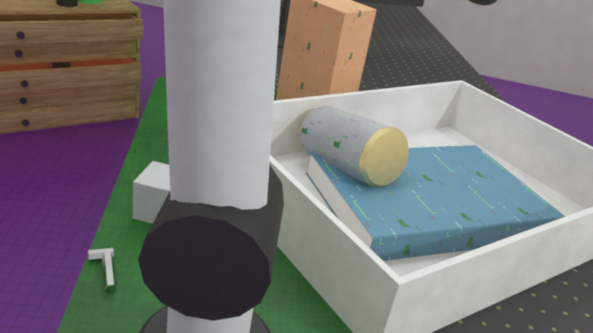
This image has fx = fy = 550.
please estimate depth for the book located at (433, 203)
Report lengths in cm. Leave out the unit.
57.0
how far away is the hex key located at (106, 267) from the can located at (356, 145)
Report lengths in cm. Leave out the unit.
26.6
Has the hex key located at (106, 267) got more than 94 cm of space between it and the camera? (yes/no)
No
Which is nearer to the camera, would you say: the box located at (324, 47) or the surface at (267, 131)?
surface at (267, 131)
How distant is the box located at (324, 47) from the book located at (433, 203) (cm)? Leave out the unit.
26.3
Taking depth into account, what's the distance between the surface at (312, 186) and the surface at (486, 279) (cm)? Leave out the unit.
22.4
